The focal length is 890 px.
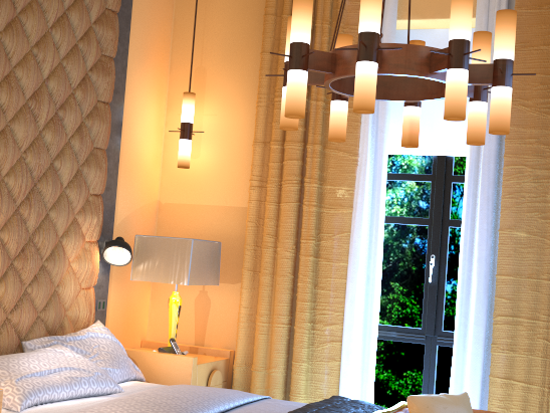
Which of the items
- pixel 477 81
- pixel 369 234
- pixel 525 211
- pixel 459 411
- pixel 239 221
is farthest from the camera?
pixel 239 221

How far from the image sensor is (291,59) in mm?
3815

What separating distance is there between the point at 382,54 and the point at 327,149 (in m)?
2.20

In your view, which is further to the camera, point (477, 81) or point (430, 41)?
point (430, 41)

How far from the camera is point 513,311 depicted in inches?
216

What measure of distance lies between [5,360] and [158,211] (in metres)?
2.24

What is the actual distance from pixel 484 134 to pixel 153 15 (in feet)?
9.72

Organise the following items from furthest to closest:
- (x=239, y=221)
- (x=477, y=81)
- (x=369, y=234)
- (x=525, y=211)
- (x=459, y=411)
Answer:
(x=239, y=221)
(x=369, y=234)
(x=525, y=211)
(x=459, y=411)
(x=477, y=81)

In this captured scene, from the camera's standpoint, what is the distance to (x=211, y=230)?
250 inches

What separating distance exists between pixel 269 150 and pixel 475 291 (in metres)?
1.66

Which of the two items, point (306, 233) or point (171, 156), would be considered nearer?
point (306, 233)

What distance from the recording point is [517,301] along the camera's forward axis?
18.0 ft

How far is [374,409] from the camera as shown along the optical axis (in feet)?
15.6

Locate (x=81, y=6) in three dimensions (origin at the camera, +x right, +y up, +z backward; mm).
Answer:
(-1147, 1186, -5259)

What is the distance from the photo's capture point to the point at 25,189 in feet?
15.8

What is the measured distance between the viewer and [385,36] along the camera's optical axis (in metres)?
5.92

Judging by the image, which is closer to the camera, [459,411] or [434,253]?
[459,411]

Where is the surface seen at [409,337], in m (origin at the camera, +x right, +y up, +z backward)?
(0.91, -0.88, -6.06)

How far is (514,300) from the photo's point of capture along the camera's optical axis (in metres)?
5.48

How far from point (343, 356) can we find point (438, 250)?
38.1 inches

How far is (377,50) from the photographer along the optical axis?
358 centimetres

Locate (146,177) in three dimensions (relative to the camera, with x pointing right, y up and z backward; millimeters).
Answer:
(-919, 207, -6313)

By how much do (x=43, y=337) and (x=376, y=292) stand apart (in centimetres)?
215
